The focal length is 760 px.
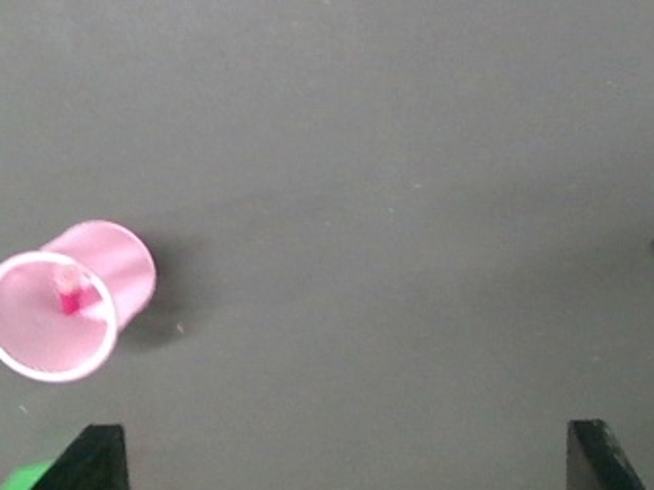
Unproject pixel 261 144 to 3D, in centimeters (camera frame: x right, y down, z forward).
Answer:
(-4.8, -7.6, 57.0)

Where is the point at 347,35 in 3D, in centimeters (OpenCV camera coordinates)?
(1.5, -15.3, 54.1)

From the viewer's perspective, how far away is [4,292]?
53.6 centimetres

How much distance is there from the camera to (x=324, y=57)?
547 mm

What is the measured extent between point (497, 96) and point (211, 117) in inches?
8.41

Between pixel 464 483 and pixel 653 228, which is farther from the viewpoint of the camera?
pixel 464 483

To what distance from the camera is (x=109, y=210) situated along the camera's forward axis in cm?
59.6

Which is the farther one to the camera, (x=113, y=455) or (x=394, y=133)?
(x=394, y=133)

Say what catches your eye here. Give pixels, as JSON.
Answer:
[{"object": "pink marker", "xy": [71, 286]}]

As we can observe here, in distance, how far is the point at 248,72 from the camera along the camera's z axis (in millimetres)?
556

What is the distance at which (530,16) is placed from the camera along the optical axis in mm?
525

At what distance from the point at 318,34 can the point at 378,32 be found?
0.144 ft

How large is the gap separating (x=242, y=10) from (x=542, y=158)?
9.72 inches

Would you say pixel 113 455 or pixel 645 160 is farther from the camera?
pixel 645 160

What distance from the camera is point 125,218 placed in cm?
59.6

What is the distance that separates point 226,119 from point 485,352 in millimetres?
272

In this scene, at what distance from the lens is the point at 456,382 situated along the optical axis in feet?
2.004

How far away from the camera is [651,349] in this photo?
1.928 ft
